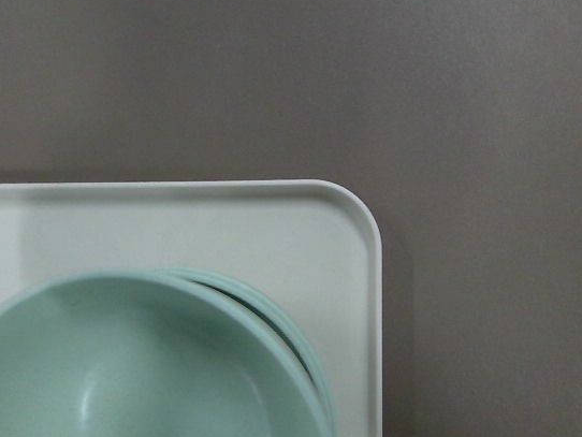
1. Which one is closer to the lens, the surface at [264, 409] or the surface at [391, 41], in this image?
The surface at [264, 409]
2. distance from camera to the surface at [392, 146] (meters)?
About 0.250 metres
3. What distance separates the surface at [392, 146] from the surface at [201, 83] (meters)?
About 0.106 metres
4. I need to know: is the surface at [201, 83] over 0.1 metres from the camera? Write 1 for yes and 0 for no.
1
